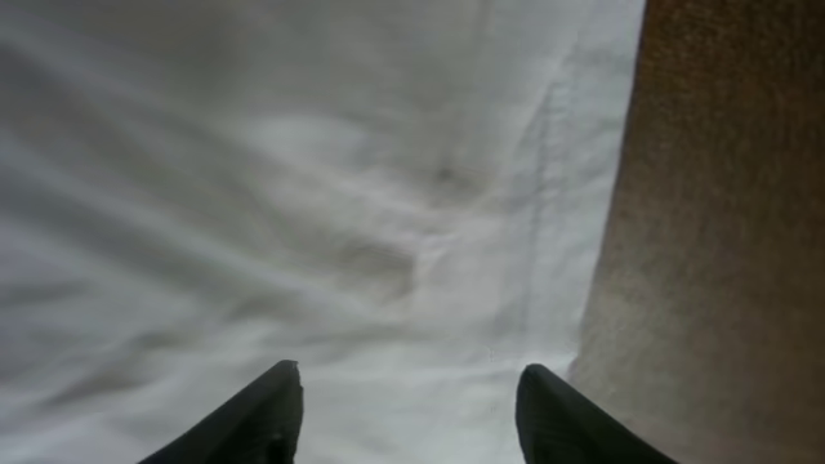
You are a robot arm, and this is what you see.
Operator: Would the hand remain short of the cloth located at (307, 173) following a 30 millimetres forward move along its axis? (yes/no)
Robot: yes
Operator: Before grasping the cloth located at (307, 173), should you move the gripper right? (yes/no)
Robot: no
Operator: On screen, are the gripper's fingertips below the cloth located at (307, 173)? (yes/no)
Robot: yes
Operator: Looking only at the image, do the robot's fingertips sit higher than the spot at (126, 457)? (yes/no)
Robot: yes
